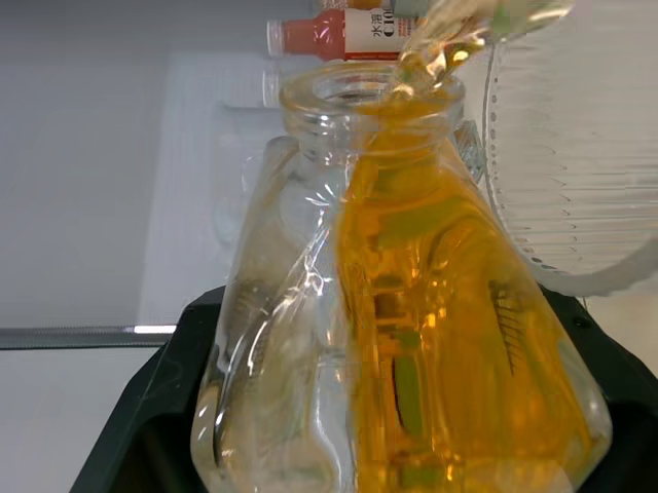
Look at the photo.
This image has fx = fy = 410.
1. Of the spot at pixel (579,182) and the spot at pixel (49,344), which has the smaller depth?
the spot at pixel (579,182)
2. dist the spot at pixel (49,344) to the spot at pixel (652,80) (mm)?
525 mm
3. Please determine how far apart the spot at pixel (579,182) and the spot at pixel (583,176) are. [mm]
4 mm
